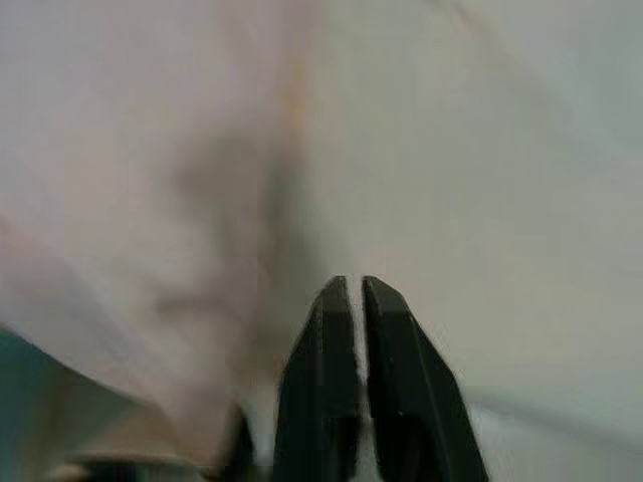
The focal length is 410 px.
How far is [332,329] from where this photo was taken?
80 millimetres

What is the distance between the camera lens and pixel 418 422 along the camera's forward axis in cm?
6.7

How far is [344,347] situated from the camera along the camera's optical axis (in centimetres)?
7.6

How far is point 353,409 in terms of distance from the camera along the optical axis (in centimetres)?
6.5

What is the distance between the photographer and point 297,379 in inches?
2.84

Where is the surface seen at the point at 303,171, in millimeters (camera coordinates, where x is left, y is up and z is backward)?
(11, 39, -246)

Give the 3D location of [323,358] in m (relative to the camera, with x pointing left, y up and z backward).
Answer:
(0.000, -0.022, -0.074)

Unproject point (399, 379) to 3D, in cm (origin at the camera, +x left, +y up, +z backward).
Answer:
(-1.4, -2.6, -7.3)

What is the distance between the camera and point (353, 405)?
0.066 metres

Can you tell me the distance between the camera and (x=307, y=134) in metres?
0.250

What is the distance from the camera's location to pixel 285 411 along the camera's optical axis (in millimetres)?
68

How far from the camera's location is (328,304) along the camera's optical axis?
3.43 inches
